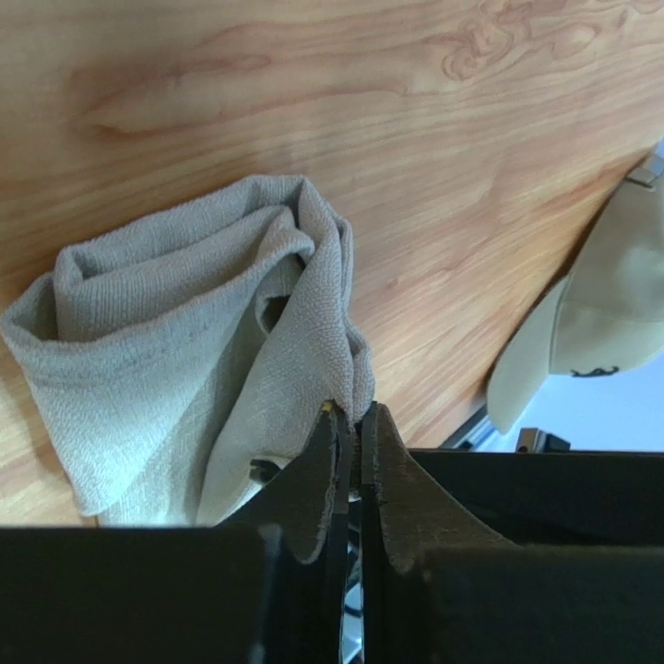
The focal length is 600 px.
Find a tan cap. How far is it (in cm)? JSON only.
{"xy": [598, 328], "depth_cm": 51.1}
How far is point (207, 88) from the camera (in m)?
0.131
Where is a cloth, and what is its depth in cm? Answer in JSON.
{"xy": [185, 339], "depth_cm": 14.0}
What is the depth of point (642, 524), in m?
0.134
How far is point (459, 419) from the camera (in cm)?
56.3
